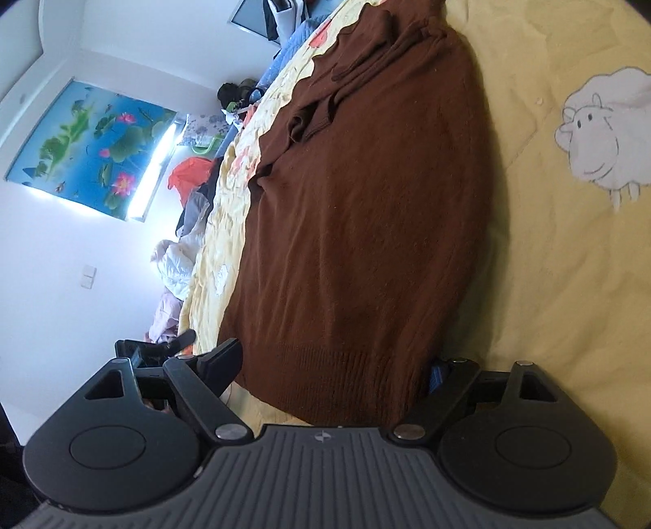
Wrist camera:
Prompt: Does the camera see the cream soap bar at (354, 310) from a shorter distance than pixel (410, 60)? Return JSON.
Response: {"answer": null}

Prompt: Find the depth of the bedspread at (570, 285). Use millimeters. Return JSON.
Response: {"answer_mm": 87}

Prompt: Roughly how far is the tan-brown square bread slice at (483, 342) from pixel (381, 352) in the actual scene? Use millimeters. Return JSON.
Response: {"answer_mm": null}

